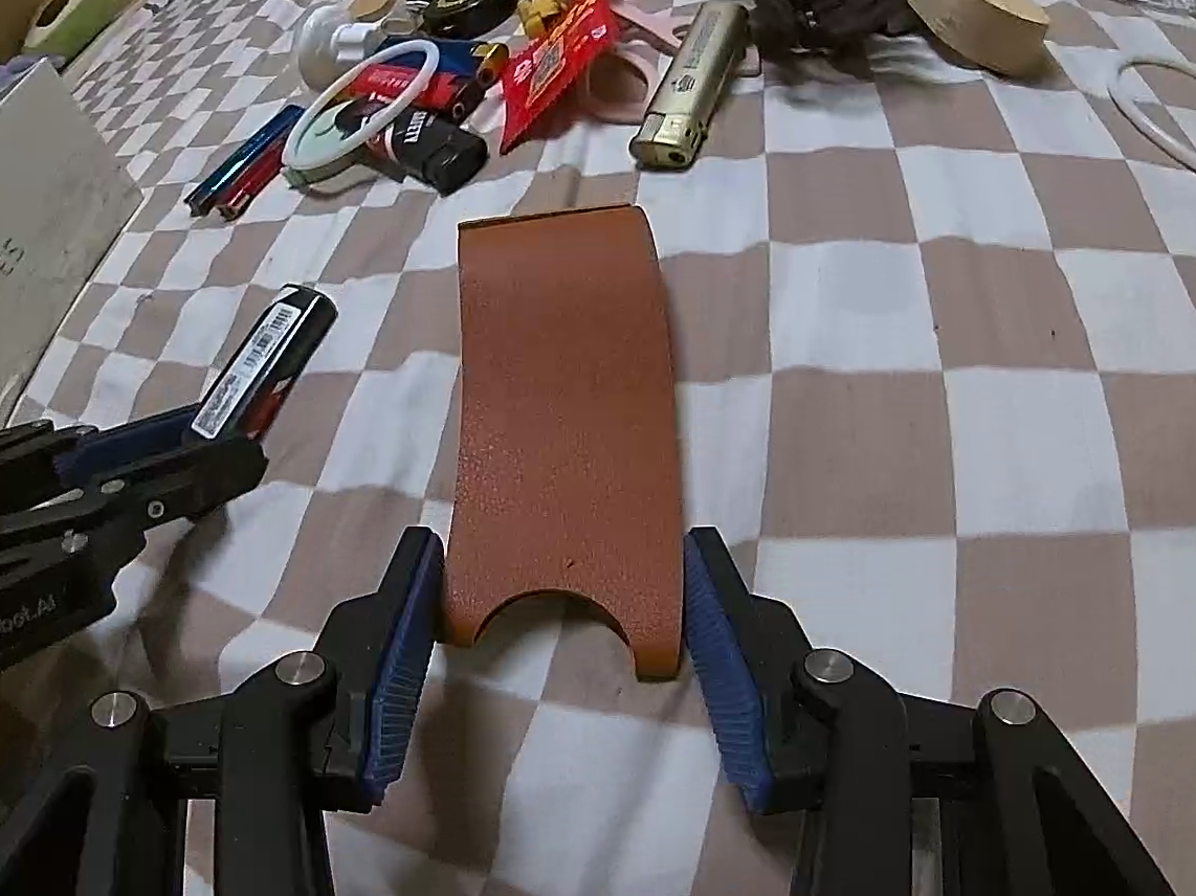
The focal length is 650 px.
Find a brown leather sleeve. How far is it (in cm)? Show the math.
Location: (570, 499)
Endpoints: (460, 442), (677, 442)
Span in the image = 677 - 460 = 217 px
Real span ≈ 4.3 cm
Distance = focal length · real span / span in the image = 650 · 4.3 / 217 = 12.9 cm
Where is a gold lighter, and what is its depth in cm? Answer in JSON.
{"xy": [681, 107], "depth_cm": 18.5}
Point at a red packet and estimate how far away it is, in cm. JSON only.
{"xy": [547, 64], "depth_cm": 21.5}
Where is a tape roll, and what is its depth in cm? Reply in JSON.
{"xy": [75, 13], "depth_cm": 60.2}
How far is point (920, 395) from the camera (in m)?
0.12
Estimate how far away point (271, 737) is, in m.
0.06
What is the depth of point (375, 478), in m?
0.16
